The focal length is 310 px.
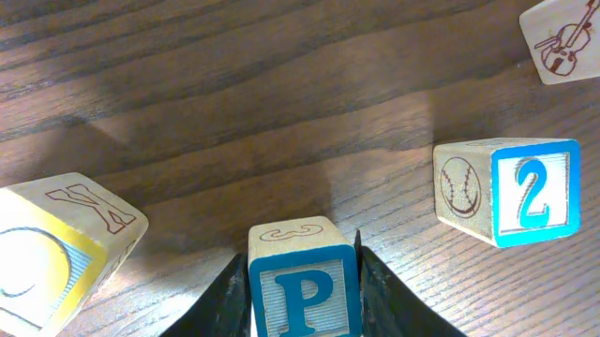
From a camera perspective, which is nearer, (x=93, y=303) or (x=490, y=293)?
(x=93, y=303)

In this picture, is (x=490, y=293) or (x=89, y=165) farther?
(x=490, y=293)

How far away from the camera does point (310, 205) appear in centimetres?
11.1

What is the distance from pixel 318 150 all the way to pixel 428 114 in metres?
0.044

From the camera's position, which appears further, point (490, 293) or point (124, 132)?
point (490, 293)

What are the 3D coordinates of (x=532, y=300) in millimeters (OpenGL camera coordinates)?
(100, -57, -129)

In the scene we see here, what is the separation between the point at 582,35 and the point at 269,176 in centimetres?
11.2

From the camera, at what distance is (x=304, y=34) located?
0.343 ft

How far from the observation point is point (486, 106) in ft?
0.383

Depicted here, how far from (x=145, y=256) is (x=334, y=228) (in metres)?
0.066

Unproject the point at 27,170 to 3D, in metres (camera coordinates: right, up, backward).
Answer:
(-0.087, -0.001, -0.097)

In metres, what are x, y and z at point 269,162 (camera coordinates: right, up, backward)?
(-0.010, 0.002, -0.107)

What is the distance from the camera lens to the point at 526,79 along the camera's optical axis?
118 millimetres

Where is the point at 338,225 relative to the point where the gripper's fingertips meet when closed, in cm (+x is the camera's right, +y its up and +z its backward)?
(1.6, 1.3, -1.8)

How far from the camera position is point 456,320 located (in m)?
0.124

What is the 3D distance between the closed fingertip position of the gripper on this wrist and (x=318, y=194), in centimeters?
3.1

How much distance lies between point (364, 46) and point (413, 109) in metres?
0.030

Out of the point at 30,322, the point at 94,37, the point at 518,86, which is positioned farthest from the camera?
the point at 518,86

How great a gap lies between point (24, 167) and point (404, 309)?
0.118 metres

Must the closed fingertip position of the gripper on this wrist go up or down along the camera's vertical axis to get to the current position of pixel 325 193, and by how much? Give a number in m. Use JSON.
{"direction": "up", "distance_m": 0.025}

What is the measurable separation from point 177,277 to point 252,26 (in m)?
0.091

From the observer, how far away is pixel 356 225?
0.114 metres

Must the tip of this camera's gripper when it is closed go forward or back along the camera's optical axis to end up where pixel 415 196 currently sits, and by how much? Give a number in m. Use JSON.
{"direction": "forward", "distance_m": 0.021}

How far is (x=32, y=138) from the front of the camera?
0.315ft

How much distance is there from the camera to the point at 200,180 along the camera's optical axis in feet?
0.343

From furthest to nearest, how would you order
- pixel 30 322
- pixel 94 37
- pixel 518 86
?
pixel 518 86, pixel 94 37, pixel 30 322

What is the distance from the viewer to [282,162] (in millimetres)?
108
